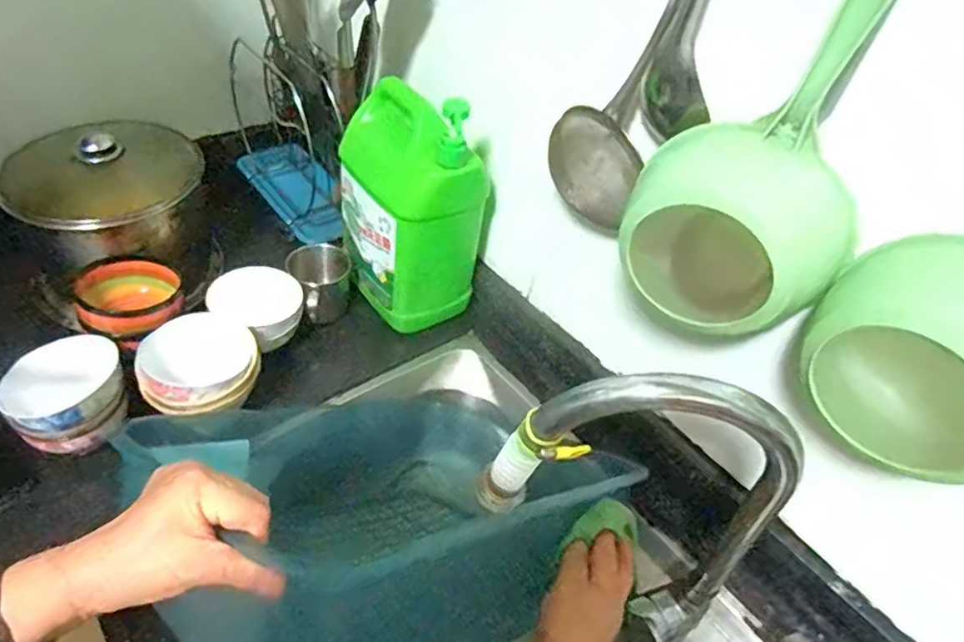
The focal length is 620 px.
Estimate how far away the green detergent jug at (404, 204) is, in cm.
77.2
